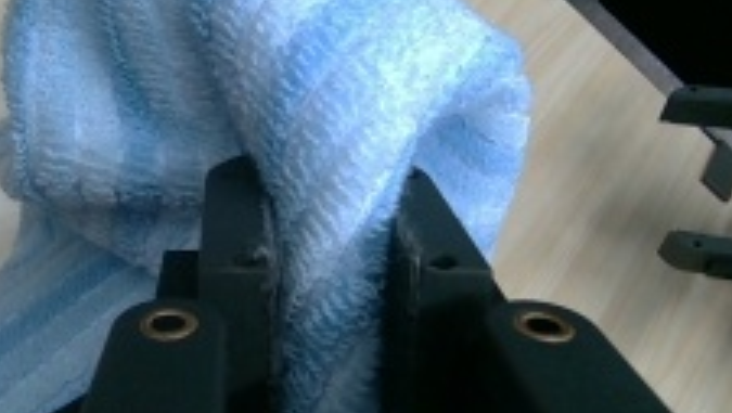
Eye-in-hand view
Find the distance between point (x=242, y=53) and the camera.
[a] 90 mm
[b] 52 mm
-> [a]
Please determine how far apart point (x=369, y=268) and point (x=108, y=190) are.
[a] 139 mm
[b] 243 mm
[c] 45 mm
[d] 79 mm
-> [c]
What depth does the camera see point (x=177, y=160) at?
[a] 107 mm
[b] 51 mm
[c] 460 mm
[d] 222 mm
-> [a]
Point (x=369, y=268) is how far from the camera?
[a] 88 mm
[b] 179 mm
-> [a]
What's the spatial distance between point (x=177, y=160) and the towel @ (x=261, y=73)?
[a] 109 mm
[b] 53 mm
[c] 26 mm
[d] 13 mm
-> [c]
